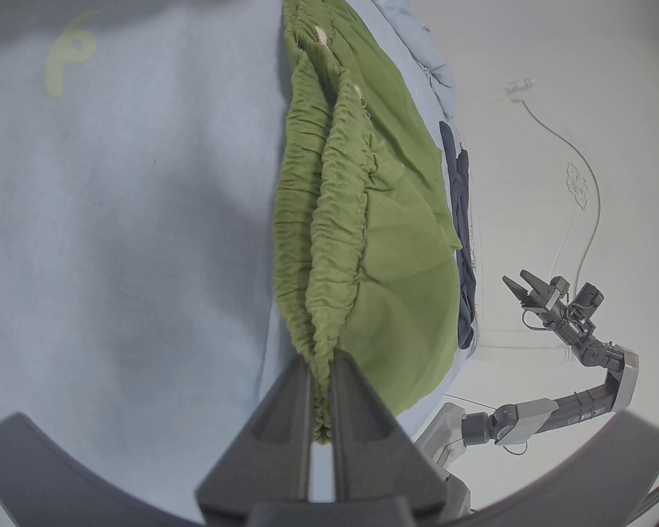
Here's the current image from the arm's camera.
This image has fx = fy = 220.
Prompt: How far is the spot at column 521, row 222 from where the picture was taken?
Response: Maybe 0.769 metres.

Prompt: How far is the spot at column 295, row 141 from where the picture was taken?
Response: Maybe 0.102 metres.

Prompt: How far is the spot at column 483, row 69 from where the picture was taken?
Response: Maybe 0.910 metres.

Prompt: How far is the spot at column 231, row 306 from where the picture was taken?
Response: Maybe 0.092 metres.

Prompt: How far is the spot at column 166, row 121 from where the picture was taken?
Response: Maybe 0.066 metres.

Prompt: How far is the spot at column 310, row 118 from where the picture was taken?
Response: Maybe 0.103 metres.

